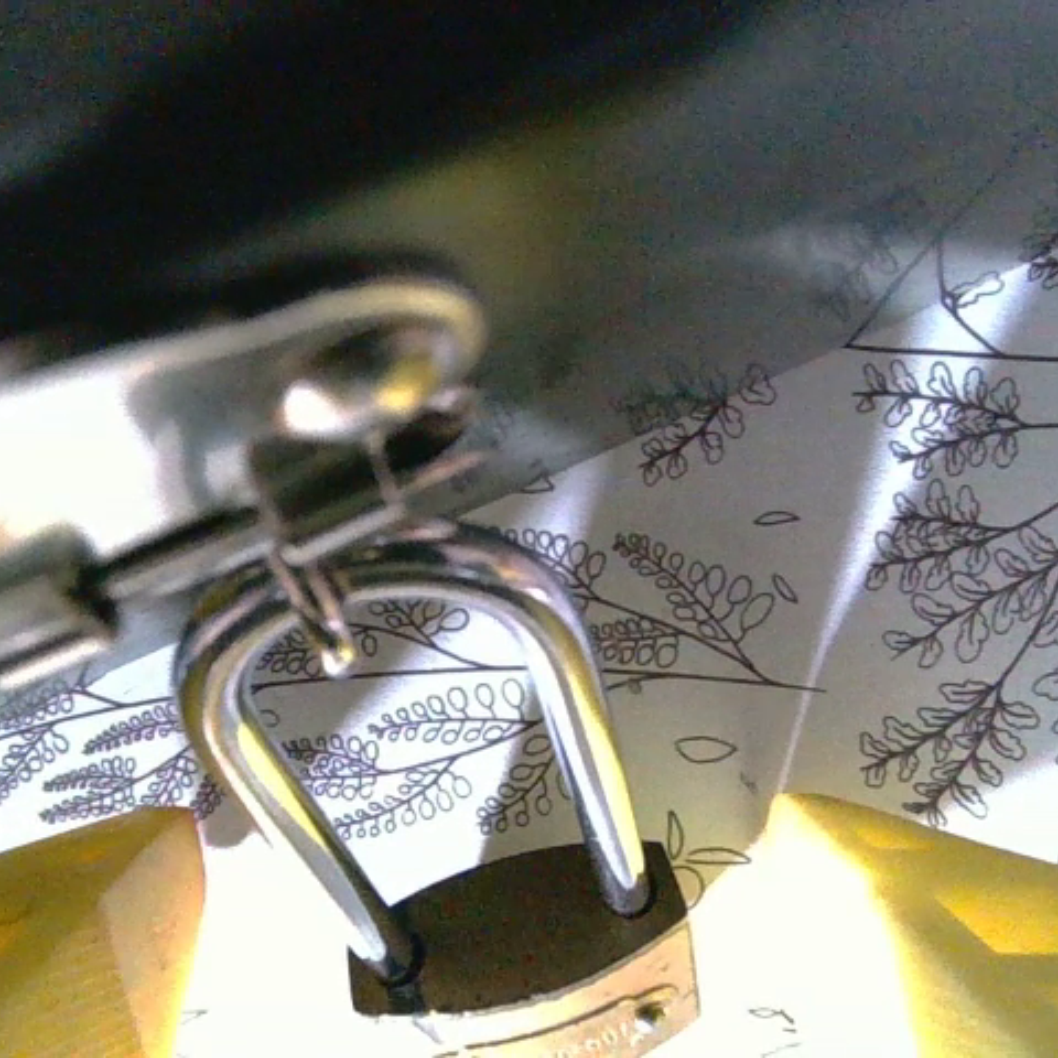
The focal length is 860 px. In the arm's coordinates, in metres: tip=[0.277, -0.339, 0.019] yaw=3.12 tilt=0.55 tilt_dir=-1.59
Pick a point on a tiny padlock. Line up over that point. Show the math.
Tiny padlock: pixel (534, 953)
Spot straight below the gripper: (482, 844)
Error right in the picture: about 0.005 m
Error up in the picture: about -0.007 m
Picture right, in the arm's axes = (cos(yaw), sin(yaw)) = (cos(3.12), sin(3.12)) = (-1.000, 0.022)
Picture up, in the arm's axes = (-sin(yaw), cos(yaw)) = (-0.022, -1.000)
Move = error right * picture right + error up * picture up = 0.005 * (-1.000, 0.022) + (-0.007) * (-0.022, -1.000) = (-0.005, 0.007) m
Goal = tip + move = (0.277, -0.339) + (-0.005, 0.007) = (0.272, -0.332) m
Distance to move = sqrt((-0.005)^2 + 0.007^2) = 0.009 m
Lined up before the move (within 0.02 m)? 0.009 < 0.02, so yes
